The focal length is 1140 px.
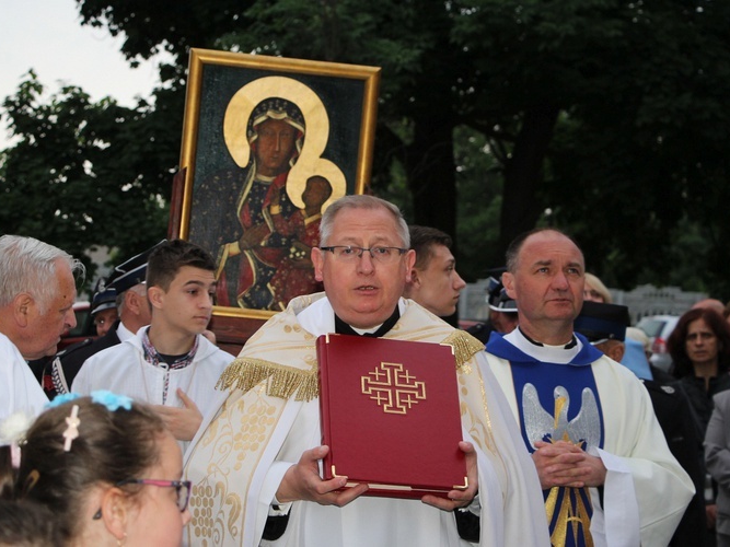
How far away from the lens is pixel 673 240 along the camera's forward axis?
24072 mm

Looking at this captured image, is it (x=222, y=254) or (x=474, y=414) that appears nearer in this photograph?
(x=474, y=414)

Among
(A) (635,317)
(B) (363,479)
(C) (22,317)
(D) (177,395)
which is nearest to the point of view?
(B) (363,479)

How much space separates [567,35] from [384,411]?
13668mm

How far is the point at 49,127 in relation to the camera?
1776cm

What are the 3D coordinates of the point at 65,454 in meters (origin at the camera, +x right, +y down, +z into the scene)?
(-0.69, 0.42, 2.65)

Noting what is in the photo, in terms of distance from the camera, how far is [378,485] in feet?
12.1

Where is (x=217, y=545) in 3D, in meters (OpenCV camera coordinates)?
(-0.53, 0.98, 4.13)

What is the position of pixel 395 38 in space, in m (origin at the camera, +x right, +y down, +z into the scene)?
(0.44, -3.38, 16.47)

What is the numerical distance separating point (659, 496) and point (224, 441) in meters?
1.89

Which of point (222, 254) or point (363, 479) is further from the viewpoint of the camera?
point (222, 254)

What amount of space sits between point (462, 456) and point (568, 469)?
1010 millimetres

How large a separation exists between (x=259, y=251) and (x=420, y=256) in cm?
199

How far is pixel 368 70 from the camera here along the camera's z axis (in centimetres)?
773

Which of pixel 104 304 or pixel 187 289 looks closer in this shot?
pixel 187 289

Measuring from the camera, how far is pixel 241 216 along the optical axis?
7596mm

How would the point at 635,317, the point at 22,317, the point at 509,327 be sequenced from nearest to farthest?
1. the point at 22,317
2. the point at 509,327
3. the point at 635,317

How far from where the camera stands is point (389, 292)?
416 centimetres

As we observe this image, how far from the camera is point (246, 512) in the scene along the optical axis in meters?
4.02

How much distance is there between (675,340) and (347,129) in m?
2.97

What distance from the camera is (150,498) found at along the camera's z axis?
274 cm

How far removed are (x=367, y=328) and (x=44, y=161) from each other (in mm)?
14316

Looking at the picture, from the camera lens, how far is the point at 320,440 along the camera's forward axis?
13.7 ft
